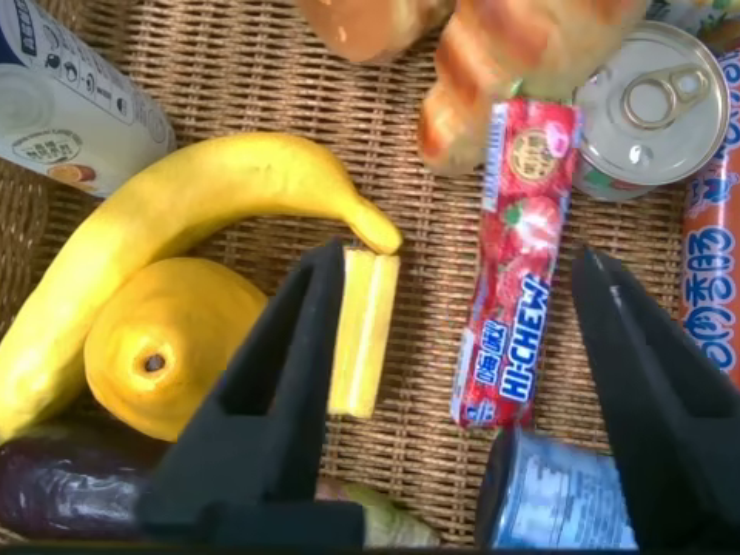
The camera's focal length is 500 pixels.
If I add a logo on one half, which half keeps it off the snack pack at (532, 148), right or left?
Left
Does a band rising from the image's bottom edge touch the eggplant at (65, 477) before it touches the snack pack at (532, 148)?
Yes
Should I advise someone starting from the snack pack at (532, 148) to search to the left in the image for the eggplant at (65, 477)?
Yes
